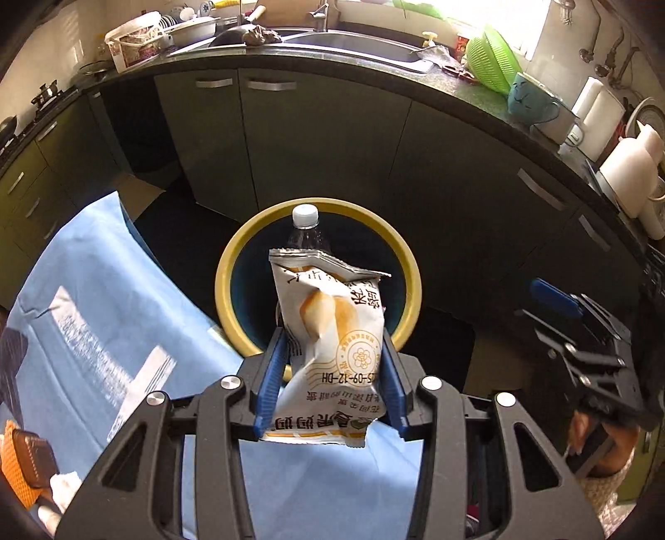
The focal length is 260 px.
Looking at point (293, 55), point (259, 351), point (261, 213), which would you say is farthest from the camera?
point (293, 55)

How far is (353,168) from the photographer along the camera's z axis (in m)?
0.567

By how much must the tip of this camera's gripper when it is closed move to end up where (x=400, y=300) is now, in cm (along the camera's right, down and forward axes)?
(8.5, -0.1, 16.9)

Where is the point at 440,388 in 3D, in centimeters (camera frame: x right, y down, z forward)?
(3.6, 3.8, 7.2)

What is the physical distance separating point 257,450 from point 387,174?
1.815 ft

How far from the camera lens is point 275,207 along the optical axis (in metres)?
0.323

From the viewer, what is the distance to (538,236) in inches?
17.38

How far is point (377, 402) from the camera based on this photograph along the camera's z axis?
0.093 metres

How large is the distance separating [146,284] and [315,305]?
212 mm

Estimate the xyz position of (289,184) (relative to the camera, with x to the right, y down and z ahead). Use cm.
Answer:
(-11.9, -25.7, 71.3)

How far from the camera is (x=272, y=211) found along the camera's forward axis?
0.319m

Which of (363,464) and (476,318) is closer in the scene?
(363,464)

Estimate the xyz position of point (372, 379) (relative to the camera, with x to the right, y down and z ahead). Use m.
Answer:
(0.017, 0.042, 0.094)

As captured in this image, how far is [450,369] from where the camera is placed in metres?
0.847

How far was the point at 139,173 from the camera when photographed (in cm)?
112.4

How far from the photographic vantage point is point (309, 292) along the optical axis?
0.341 feet

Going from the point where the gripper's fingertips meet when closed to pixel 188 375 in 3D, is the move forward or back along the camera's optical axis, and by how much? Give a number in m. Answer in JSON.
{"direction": "forward", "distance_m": 0.043}

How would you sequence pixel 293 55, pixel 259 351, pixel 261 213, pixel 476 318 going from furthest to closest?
pixel 476 318 > pixel 293 55 > pixel 261 213 > pixel 259 351

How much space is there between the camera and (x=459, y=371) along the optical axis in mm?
843

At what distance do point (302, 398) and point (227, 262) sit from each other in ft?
0.738

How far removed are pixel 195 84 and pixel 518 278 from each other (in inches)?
40.75

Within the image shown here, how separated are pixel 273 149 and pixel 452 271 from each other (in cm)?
61.3

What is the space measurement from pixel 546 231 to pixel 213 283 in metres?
1.101

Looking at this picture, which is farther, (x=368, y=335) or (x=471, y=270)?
(x=471, y=270)

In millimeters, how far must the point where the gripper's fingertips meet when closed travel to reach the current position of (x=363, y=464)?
118

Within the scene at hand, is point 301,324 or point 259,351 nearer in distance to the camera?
point 301,324

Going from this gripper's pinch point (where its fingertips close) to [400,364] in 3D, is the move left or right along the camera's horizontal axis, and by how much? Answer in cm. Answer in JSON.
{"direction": "right", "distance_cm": 2.6}
